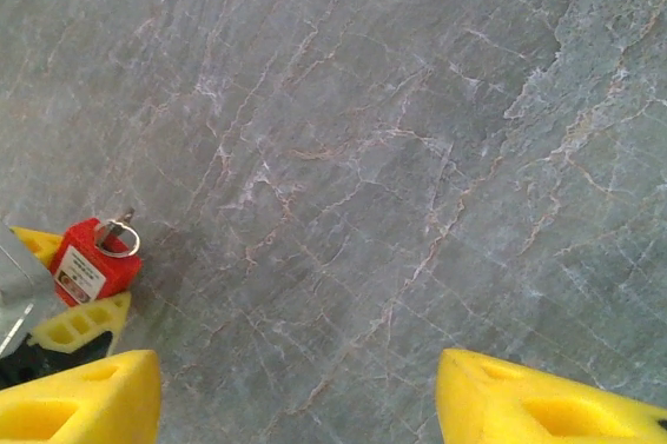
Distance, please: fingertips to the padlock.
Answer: I'd put it at 17.8 cm.
